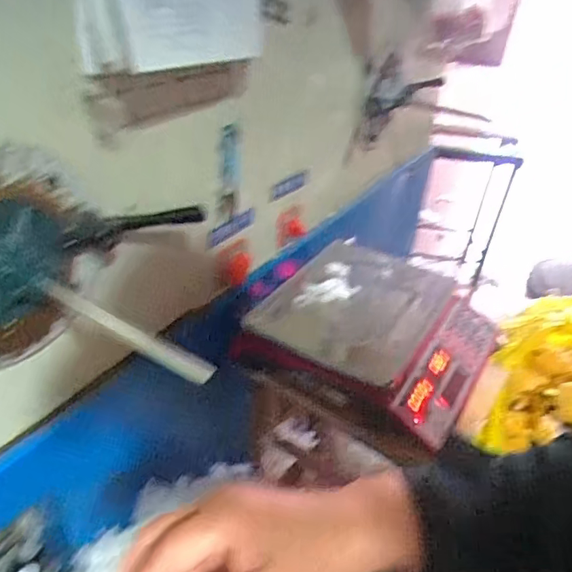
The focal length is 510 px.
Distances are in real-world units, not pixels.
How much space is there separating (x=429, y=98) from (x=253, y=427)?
2.441 ft

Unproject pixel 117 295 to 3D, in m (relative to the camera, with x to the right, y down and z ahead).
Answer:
(-0.194, 0.011, 0.586)

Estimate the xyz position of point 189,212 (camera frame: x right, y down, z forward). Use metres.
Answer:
(-0.098, -0.074, 0.514)

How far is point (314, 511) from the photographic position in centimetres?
27.5

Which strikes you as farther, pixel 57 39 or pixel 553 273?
pixel 553 273

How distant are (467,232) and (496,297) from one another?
0.934 ft

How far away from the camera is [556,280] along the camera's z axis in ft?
6.195

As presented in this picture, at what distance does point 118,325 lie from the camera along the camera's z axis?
0.370 meters

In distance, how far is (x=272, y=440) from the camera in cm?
84.3

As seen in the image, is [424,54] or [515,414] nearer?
[424,54]

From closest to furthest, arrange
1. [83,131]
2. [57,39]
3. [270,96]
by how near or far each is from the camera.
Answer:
[57,39]
[83,131]
[270,96]

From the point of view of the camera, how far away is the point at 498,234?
5.688 ft

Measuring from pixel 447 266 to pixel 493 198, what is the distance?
0.955 feet

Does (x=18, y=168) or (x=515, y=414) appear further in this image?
(x=515, y=414)

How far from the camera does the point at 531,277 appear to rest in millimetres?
1875

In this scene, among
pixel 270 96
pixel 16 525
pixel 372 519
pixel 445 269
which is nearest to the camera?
pixel 372 519

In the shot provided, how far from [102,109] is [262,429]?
1.824ft

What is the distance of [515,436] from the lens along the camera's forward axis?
3.565ft

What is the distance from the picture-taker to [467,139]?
1504mm

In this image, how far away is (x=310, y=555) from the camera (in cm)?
25.9

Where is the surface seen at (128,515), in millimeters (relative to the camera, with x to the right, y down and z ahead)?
(-224, 325, 718)

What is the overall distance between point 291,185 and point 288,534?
60.2cm

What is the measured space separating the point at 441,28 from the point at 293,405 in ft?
2.536
